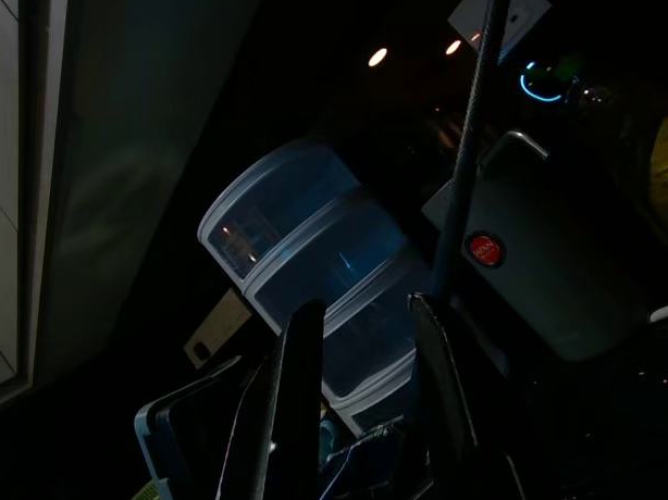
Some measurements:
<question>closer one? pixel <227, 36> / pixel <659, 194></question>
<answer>Pixel <659, 194></answer>
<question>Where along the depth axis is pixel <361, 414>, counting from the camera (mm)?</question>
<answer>About 562 mm</answer>
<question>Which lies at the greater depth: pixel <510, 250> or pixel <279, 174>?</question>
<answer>Pixel <279, 174></answer>
